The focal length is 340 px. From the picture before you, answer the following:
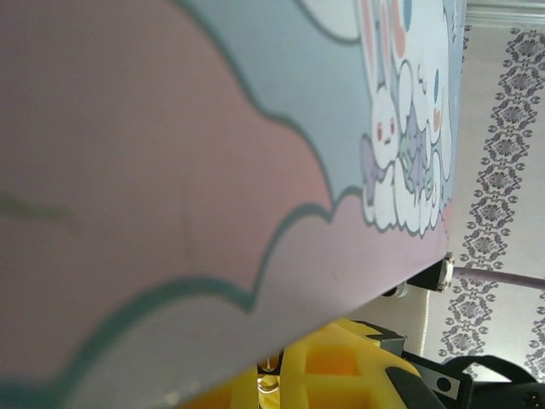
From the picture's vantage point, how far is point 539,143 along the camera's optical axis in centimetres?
58.5

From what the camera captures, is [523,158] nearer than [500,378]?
No

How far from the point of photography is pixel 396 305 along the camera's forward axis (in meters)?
0.186

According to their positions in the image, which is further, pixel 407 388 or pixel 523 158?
pixel 523 158

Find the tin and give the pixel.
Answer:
(213,128)

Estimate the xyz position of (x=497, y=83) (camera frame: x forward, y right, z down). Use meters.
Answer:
(0.605, 0.422, -0.225)

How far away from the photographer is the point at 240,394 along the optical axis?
0.178 feet

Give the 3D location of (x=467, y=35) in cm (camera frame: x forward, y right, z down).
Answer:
(62.0, 37.5, -32.2)

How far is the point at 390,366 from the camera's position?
0.063 meters

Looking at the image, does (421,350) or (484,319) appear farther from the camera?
(484,319)

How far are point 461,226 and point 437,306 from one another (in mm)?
154

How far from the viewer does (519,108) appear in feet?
1.949

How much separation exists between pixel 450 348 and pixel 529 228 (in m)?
0.254

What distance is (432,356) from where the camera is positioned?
0.614m

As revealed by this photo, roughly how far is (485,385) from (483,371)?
0.84 inches

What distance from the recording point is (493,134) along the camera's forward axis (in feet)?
1.980

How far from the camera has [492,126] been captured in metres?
0.604

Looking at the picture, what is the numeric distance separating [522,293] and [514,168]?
222 millimetres
